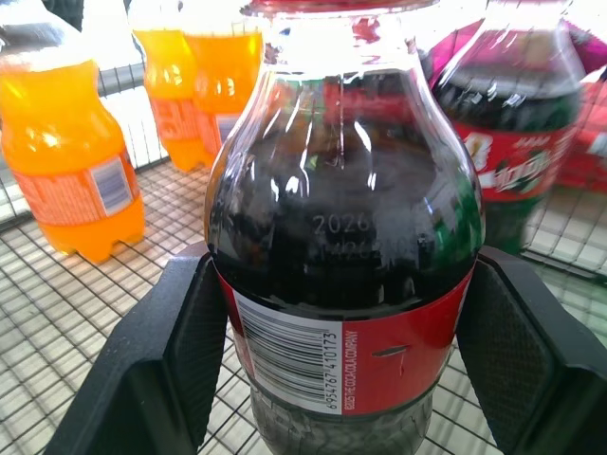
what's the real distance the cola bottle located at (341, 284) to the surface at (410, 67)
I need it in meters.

Approximately 0.041 metres.

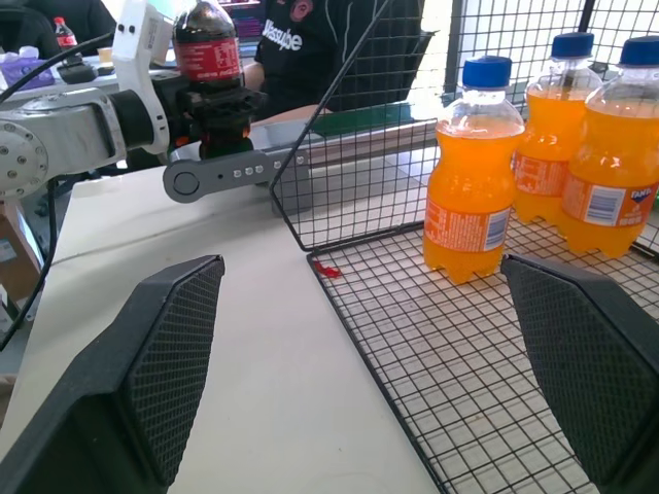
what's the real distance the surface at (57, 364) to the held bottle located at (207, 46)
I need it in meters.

Approximately 0.286 metres.

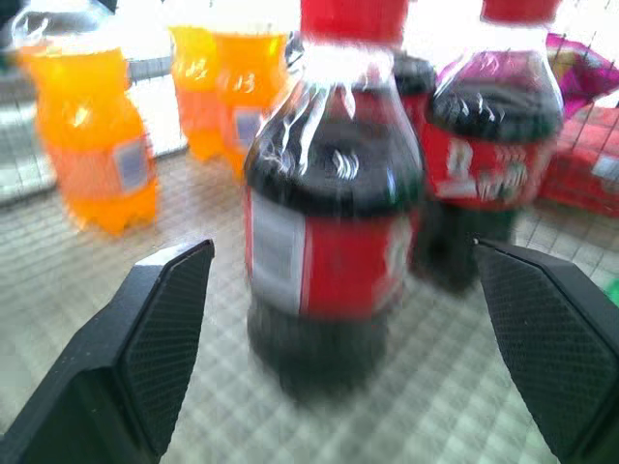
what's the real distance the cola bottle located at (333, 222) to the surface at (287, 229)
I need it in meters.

Approximately 0.015 metres.

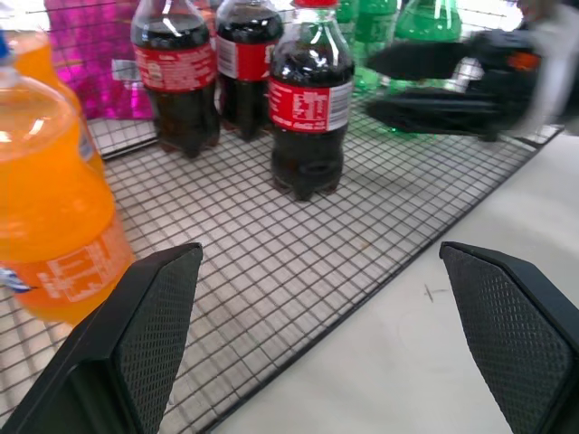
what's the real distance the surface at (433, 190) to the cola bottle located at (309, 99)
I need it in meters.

Approximately 0.153 metres.

